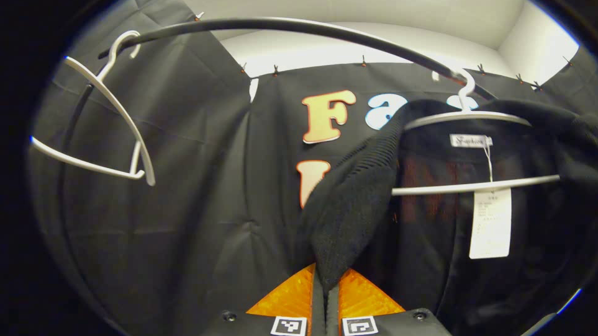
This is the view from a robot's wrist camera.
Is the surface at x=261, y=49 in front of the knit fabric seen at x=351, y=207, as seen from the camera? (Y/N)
N
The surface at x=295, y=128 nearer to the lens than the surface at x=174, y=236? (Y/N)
N
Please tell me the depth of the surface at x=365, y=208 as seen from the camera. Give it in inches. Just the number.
5.0
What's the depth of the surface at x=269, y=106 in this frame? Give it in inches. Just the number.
42.0
